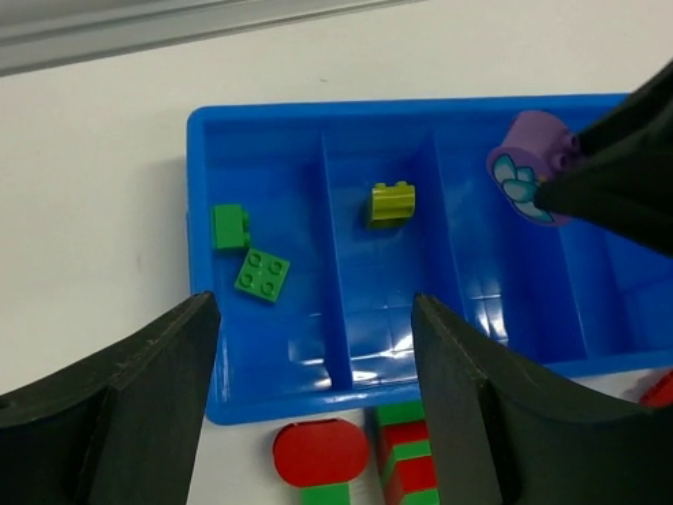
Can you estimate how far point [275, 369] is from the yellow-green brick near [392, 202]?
14.7 cm
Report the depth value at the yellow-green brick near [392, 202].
38.8 cm
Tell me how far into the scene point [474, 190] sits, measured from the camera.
44.6 cm
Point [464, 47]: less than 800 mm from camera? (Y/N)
Y
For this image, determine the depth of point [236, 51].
45.0 cm
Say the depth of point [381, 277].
41.6 cm
